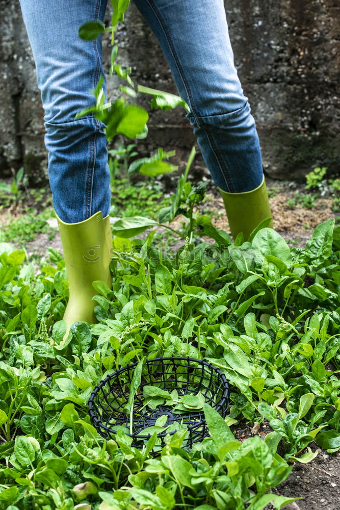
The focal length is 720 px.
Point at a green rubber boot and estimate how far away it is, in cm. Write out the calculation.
Position in the image: (85, 263)
Endpoints: (67, 333), (93, 214)
Size in the image = √((93 - 67)² + (333 - 214)²) = 122 px
Actual size ≈ 29.0 cm
Distance from the camera = focal length · actual size / size in the image = 720 · 29.0 / 122 = 171.1 cm
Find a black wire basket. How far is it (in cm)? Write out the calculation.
Position in the image: (165, 381)
Endpoints: (89, 412), (228, 387)
Size in the image = √((228 - 89)² + (412 - 387)²) = 141 px
Actual size ≈ 27.9 cm
Distance from the camera = focal length · actual size / size in the image = 720 · 27.9 / 141 = 142.5 cm
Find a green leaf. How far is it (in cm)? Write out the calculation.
Position in the image: (134, 388)
Endpoints: (130, 433), (144, 356)
Size in the image = √((144 - 130)² + (433 - 356)²) = 78 px
Actual size ≈ 15.1 cm
Distance from the camera = focal length · actual size / size in the image = 720 · 15.1 / 78 = 139.4 cm
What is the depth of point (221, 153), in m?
1.738
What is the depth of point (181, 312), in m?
1.608
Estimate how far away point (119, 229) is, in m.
1.829
